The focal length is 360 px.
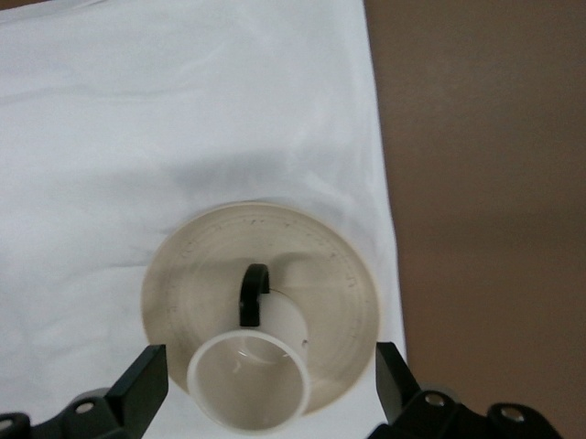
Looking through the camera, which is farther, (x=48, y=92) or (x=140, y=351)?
(x=140, y=351)

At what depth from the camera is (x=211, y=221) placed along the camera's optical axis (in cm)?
32.8

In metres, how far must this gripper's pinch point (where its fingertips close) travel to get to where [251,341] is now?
0.207

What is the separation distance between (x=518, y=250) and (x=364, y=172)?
0.164 m

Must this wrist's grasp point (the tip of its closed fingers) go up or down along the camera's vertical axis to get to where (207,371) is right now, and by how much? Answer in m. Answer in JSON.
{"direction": "down", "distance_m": 0.067}

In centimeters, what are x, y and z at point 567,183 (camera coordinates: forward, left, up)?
(31.3, -24.3, 3.4)

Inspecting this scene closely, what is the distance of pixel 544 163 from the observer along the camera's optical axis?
0.310 metres

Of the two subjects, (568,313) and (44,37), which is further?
(568,313)

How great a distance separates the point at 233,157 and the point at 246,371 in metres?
0.211

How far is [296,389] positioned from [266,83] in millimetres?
262

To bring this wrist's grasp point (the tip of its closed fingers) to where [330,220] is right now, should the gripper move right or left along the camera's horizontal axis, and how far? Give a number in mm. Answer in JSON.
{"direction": "right", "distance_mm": 43}

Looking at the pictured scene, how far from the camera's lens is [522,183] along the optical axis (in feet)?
1.036

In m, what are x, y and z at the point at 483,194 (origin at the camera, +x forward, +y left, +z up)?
(0.320, -0.171, 0.024)

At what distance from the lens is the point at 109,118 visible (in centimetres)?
32.1

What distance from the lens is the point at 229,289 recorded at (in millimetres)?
348

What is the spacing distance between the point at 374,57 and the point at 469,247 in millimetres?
193

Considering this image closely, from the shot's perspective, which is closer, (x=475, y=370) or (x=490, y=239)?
(x=490, y=239)

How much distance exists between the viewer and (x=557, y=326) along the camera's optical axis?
1.131 ft

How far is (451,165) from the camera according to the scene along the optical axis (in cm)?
31.6

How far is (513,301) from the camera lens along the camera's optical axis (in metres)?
0.342

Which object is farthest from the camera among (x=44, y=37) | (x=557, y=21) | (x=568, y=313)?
(x=568, y=313)

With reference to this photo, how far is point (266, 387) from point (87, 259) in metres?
0.219

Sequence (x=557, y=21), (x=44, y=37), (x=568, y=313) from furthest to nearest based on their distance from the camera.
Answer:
(x=568, y=313) → (x=44, y=37) → (x=557, y=21)

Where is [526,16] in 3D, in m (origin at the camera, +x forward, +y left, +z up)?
(0.285, -0.188, 0.166)

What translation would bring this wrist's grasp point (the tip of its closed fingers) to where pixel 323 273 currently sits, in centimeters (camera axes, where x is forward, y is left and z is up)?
(17.4, -3.8, 1.0)

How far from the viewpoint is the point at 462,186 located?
32.0 cm

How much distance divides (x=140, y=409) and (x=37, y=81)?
0.326m
